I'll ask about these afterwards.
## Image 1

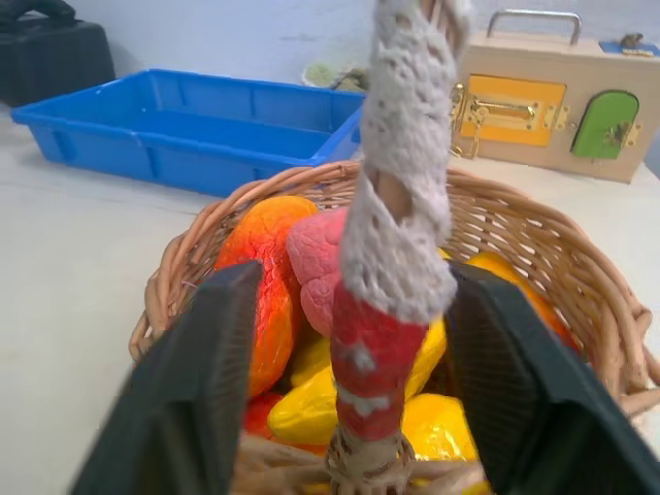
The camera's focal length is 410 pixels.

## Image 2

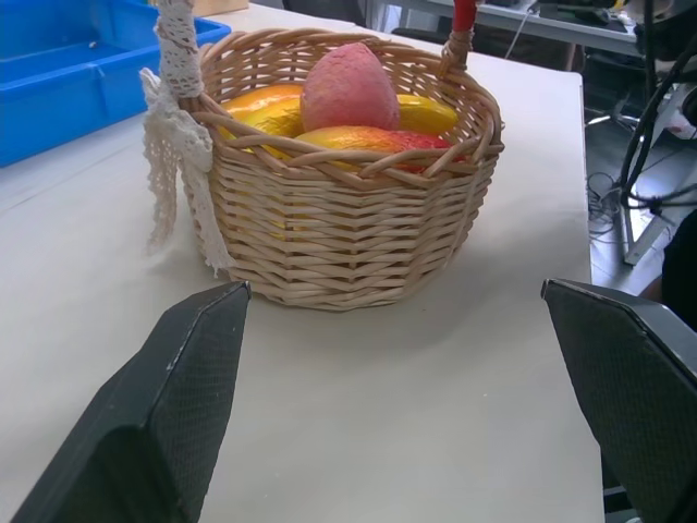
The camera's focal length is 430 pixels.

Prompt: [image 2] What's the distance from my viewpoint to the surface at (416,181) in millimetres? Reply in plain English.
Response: The photo places the surface at (416,181) at a depth of 192 mm.

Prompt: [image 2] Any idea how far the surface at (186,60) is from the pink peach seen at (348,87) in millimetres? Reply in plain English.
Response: The surface at (186,60) and the pink peach seen at (348,87) sit about 97 mm from each other.

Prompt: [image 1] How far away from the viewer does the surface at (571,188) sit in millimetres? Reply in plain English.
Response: From the look of it, the surface at (571,188) is 477 mm from the camera.

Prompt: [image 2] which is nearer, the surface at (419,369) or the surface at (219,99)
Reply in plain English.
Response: The nearer to the camera, of the surface at (419,369) and the surface at (219,99), is the surface at (419,369).

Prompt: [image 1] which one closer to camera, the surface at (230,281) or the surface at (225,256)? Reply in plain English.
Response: Looking at the surface at (230,281) and the surface at (225,256), the camera sits closer to the surface at (230,281).

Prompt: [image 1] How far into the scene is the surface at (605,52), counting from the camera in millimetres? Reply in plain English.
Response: The estimated depth of the surface at (605,52) from the camera is 454 mm.

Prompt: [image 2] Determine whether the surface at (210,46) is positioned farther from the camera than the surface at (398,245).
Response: yes

